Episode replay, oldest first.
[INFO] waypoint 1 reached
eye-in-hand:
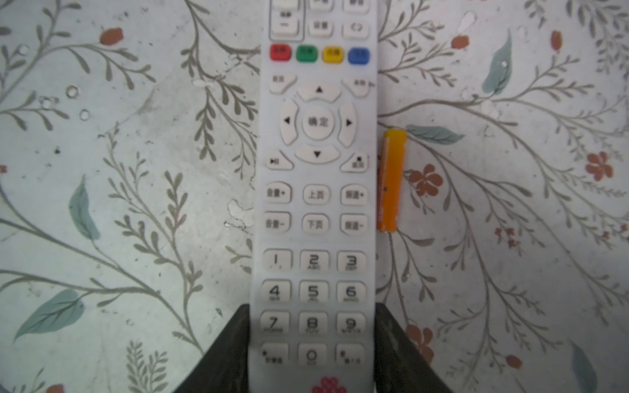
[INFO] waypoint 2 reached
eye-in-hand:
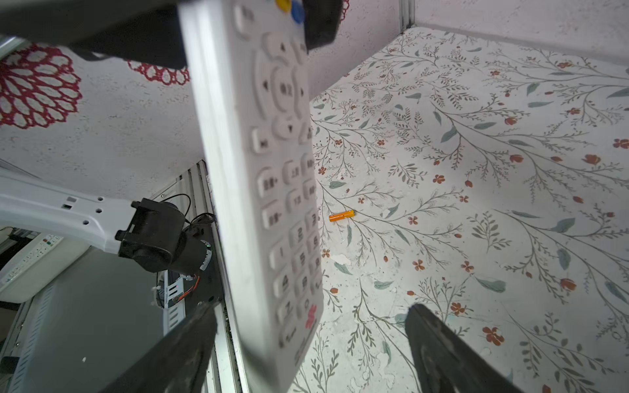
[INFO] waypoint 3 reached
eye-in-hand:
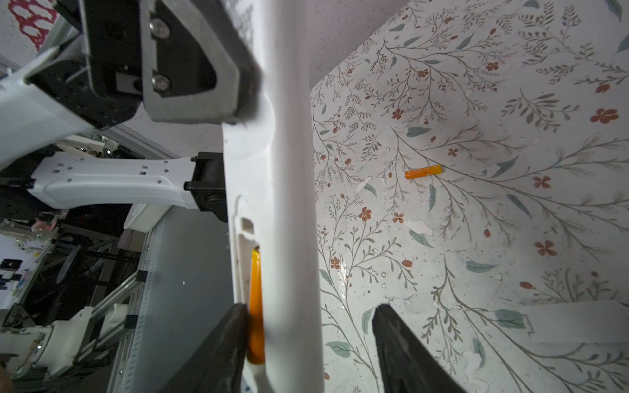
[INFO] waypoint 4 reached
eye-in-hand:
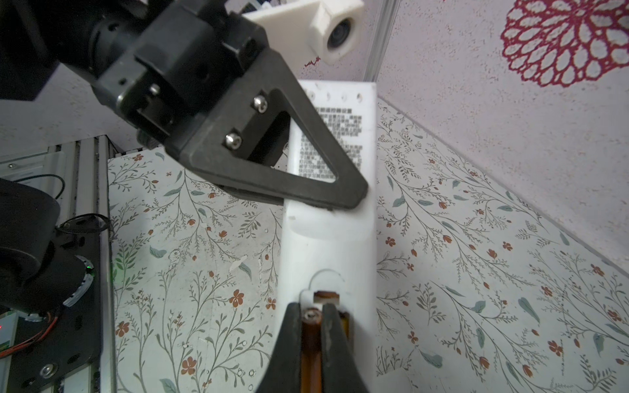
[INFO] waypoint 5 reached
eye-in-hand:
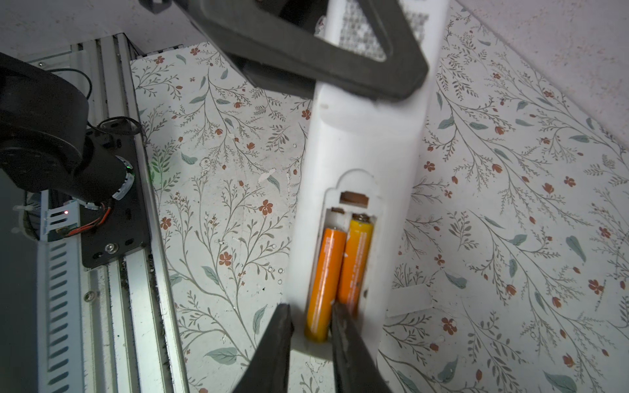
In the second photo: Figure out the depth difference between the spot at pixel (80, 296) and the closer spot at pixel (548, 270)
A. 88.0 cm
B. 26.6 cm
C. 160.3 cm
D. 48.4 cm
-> B
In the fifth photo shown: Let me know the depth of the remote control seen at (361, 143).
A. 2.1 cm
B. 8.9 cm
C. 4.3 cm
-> B
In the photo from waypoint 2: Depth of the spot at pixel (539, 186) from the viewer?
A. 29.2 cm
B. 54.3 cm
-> A
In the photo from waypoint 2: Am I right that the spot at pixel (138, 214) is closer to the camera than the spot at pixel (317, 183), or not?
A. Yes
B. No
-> A
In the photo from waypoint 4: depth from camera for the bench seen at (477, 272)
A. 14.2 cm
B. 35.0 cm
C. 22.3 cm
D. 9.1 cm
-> B
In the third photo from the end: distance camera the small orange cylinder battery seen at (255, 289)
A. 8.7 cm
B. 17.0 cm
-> A
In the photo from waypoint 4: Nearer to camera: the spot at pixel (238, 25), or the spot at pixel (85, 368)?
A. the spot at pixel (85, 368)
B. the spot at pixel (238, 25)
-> B
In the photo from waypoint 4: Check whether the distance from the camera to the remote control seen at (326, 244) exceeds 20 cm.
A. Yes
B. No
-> B
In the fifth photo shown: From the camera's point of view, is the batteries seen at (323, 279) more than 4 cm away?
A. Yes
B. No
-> A
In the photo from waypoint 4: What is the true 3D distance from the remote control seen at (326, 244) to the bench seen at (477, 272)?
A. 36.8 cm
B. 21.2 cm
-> A
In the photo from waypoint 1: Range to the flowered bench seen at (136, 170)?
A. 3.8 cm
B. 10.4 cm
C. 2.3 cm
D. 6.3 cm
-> B
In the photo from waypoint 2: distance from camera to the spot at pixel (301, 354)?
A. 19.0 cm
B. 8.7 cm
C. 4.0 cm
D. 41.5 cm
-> B
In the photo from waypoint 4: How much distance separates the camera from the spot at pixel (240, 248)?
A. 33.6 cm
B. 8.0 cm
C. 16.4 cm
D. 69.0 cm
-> A
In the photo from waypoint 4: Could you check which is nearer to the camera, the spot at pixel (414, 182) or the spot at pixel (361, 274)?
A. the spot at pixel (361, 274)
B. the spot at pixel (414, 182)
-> A
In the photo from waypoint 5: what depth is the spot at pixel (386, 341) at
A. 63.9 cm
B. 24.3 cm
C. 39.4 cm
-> B
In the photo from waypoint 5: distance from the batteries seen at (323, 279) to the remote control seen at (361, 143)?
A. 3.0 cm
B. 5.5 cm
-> B
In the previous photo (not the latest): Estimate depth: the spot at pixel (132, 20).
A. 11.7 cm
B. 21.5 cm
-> A
